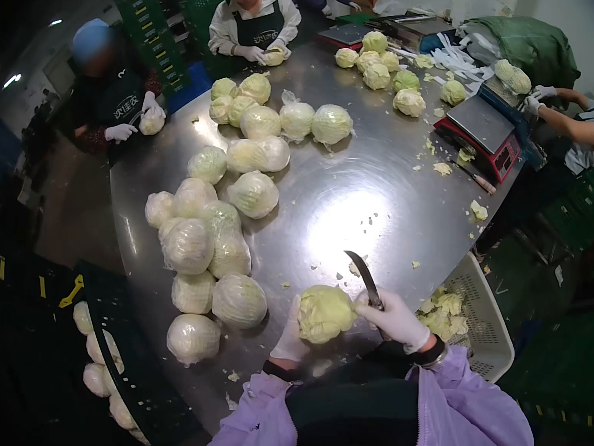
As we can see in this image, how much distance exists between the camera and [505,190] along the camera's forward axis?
58.8 cm

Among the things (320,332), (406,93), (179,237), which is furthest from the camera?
(406,93)

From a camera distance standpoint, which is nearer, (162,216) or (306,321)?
(306,321)

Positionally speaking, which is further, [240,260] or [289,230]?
[289,230]

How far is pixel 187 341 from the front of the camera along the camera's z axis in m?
0.446

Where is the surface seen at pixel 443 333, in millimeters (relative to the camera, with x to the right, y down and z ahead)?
(673, 525, 856)

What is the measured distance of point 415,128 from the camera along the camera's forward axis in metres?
0.733

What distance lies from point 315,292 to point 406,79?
0.871 m

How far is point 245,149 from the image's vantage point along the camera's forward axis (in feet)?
2.223

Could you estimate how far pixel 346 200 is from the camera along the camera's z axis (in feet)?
2.174

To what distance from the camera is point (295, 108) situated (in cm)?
68.5

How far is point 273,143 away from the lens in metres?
0.650

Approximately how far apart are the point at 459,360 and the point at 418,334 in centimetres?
10.2

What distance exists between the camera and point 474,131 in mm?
576

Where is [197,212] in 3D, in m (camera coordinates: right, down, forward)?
(-0.281, -0.030, 0.623)

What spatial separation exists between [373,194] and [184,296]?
0.581m

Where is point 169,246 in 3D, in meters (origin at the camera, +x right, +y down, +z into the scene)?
(-0.285, 0.052, 0.464)

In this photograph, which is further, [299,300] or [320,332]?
[299,300]

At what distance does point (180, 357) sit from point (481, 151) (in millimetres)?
1075

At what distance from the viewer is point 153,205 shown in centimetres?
62.8

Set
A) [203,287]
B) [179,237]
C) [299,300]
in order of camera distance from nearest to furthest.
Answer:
[299,300] → [179,237] → [203,287]

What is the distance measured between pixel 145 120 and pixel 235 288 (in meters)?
0.897

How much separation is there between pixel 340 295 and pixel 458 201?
1.667ft
